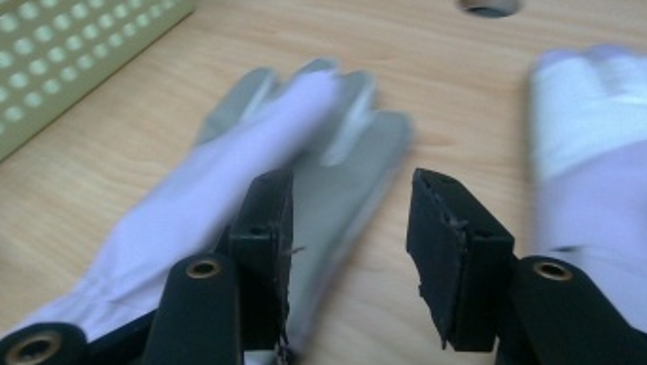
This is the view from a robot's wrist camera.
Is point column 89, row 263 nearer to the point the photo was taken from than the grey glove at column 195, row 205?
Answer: No
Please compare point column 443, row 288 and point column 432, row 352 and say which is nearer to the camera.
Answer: Point column 443, row 288
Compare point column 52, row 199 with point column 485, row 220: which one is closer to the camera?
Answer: Point column 485, row 220
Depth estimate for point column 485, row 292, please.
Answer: 75 millimeters
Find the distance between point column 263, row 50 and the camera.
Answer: 318 millimeters
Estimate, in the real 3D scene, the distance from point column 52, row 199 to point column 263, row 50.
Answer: 180 millimeters
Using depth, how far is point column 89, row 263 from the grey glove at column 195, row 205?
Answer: 82 millimeters
